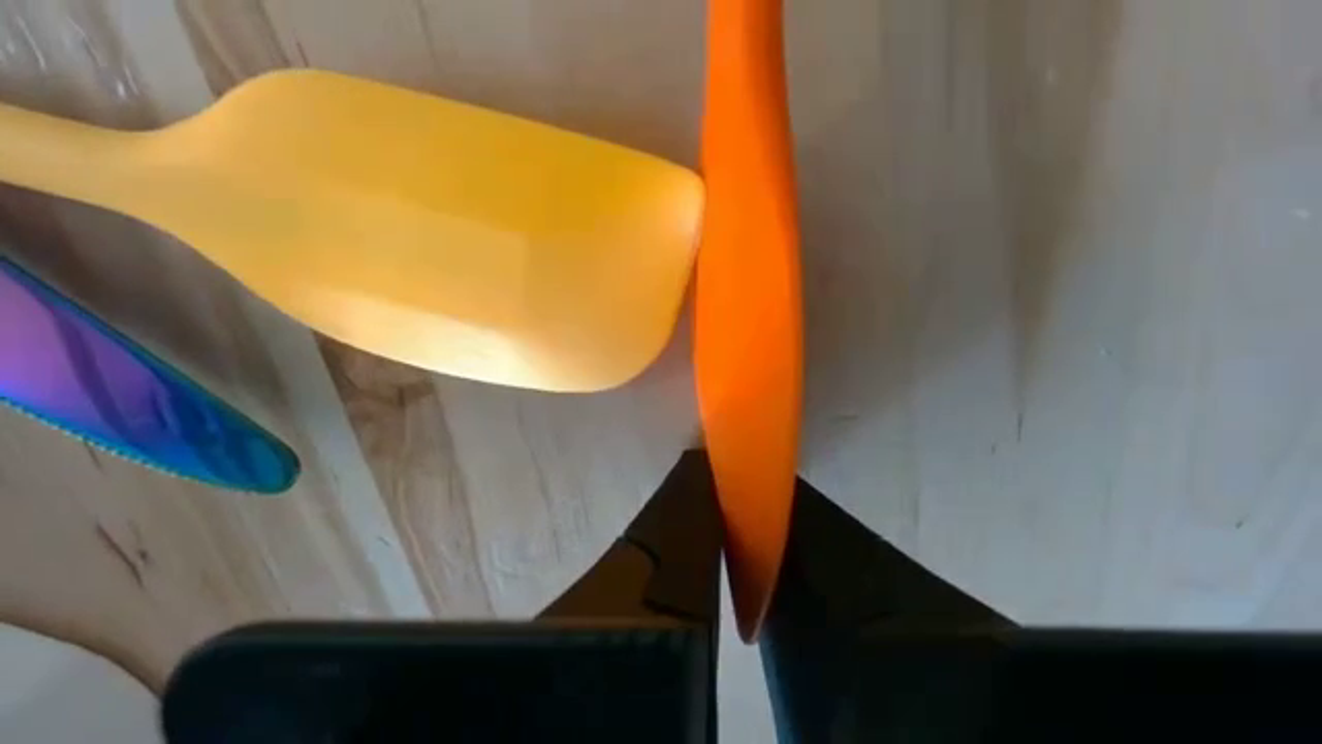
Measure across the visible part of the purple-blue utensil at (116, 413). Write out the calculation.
Physical span ≈ 1.3 cm
Edge pixels: (95, 445), (155, 356)
Span in pixels = √((155 - 95)² + (445 - 356)²) = 107 px
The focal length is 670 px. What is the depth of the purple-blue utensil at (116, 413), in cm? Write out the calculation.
Distance = focal length × physical span / span in pixels = 670 × 1.3 / 107 = 8.1 cm
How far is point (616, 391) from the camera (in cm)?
9.4
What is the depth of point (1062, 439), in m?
0.099
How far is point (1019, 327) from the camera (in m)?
0.091
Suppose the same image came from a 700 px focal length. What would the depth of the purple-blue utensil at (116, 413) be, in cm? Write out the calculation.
Distance = focal length × physical span / span in pixels = 700 × 1.3 / 107 = 8.5 cm
